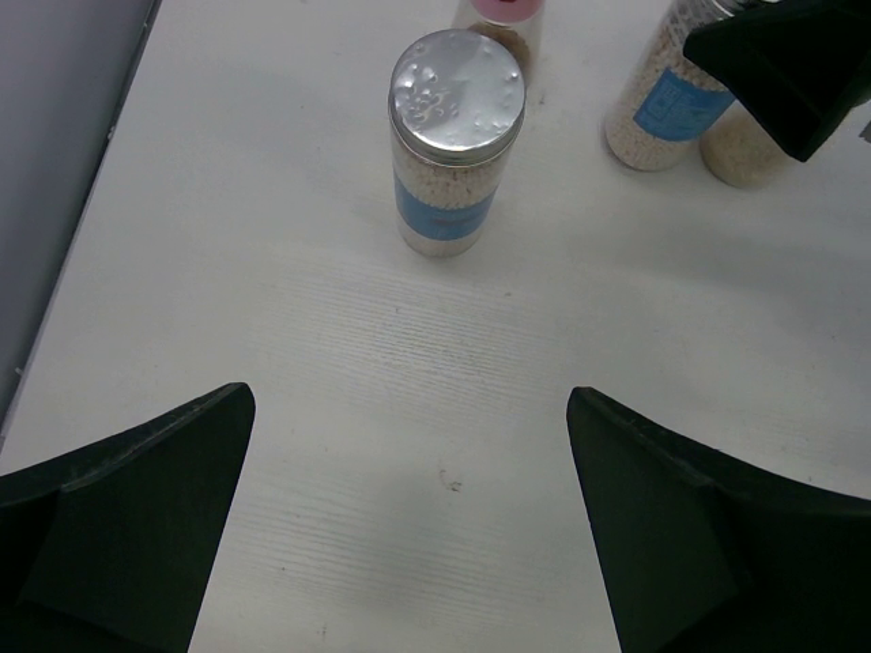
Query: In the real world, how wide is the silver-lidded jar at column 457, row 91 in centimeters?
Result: 5.1 centimetres
